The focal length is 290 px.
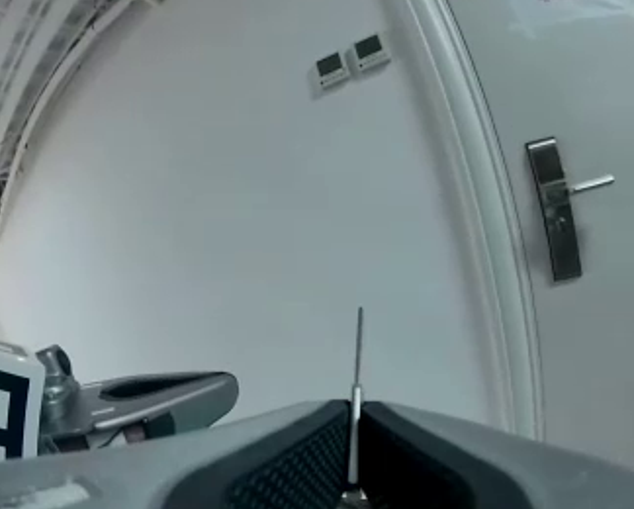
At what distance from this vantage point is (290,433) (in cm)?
7.9

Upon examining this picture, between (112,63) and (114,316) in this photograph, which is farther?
(114,316)

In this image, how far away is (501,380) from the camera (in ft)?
2.091

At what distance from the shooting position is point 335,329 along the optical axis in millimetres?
813

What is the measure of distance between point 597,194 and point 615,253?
146 millimetres

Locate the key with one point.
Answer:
(357, 367)

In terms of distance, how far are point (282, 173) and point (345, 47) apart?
368 millimetres

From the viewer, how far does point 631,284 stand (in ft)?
1.532

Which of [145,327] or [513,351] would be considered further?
[145,327]

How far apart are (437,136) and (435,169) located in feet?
0.255

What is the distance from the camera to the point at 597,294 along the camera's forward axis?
50.9 centimetres

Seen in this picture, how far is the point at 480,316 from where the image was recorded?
0.641m

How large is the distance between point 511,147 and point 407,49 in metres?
0.338

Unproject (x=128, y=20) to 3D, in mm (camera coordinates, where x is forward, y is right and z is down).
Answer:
(1007, -862, -1008)

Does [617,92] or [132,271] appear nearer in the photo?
[617,92]

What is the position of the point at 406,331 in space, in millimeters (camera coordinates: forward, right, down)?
(729, 227, 202)

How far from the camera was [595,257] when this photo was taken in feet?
1.644

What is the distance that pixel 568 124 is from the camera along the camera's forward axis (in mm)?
482
